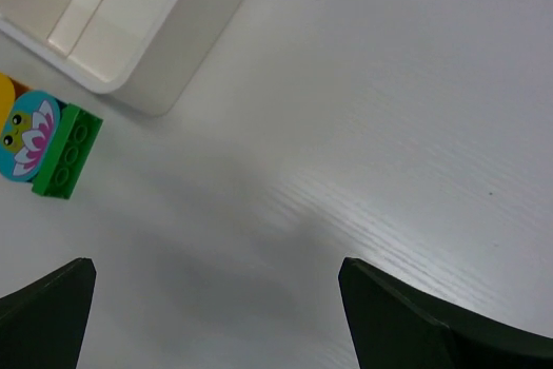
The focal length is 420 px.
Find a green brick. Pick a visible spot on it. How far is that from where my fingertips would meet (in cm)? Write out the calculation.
Where the fingertips would meet: pixel (215, 269), depth ≈ 14.9 cm
Green brick: pixel (79, 129), depth ≈ 28.2 cm
Forward = object depth − fingertip depth = 28.2 − 14.9 = 13.3 cm
Right of the fingertips ≈ -9.6 cm
Down from the fingertips ≈ -7.6 cm
Distance = √(forward² + right² + down²) = √(13.3² + (-9.6)² + (-7.6)²) = 18.1 cm
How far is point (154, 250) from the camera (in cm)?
28.2
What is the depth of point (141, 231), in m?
0.28
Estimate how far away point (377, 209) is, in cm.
25.7
